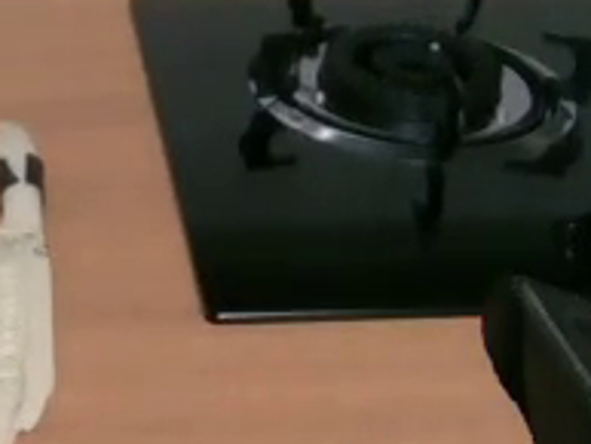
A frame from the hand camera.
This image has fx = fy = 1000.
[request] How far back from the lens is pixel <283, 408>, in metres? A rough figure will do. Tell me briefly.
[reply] The depth of pixel <283, 408> is 0.47 metres.
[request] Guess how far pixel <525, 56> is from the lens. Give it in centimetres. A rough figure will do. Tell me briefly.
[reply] The distance from the camera to pixel <525, 56> is 79 centimetres.
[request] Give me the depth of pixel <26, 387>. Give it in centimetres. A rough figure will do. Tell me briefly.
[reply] Pixel <26, 387> has a depth from the camera of 44 centimetres.
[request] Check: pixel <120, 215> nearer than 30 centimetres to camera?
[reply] nope
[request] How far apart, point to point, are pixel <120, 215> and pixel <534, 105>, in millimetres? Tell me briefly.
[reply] Pixel <120, 215> and pixel <534, 105> are 303 millimetres apart.
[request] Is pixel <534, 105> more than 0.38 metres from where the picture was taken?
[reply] yep
